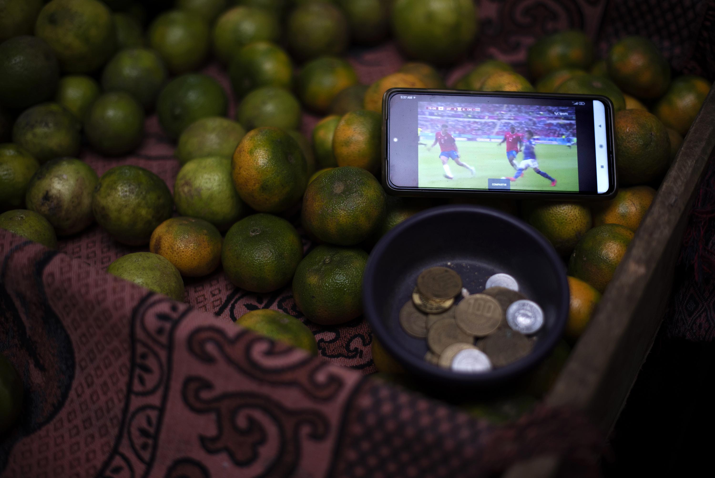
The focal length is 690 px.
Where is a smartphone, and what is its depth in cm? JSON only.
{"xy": [498, 144], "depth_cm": 49.8}
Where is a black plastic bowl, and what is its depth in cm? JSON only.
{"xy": [475, 265], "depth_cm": 46.5}
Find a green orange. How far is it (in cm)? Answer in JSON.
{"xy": [269, 170], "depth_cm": 50.4}
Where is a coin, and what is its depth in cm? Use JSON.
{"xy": [445, 335], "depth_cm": 42.3}
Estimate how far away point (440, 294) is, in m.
0.432
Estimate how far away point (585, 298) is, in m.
0.444
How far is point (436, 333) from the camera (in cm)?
42.5
